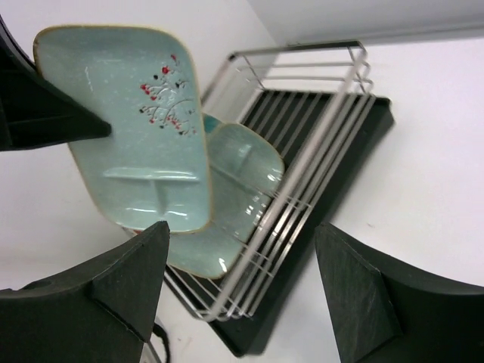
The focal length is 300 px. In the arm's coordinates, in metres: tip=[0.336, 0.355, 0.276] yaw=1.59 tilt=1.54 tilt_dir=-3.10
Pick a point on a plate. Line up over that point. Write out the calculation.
Plate: pixel (145, 174)
Where the gripper would land: (399, 331)
Offset right in the image ≈ -0.142 m
Offset up in the image ≈ 0.126 m
Image right, in the arm's axes = (cos(yaw), sin(yaw)) = (cos(1.59), sin(1.59)) = (-0.019, 1.000)
Image up, in the arm's axes = (-sin(yaw), cos(yaw)) = (-1.000, -0.019)
Move = offset right × image right + offset up × image up = -0.142 × (-0.019, 1.000) + 0.126 × (-1.000, -0.019) = (-0.123, -0.144) m
Target = tip + move = (0.336, 0.355) + (-0.123, -0.144) = (0.213, 0.211) m
Length of the move = √((-0.123)² + (-0.144)²) = 0.189 m
Lined up already (within 0.02 m)? 0.189 ≥ 0.02, so no
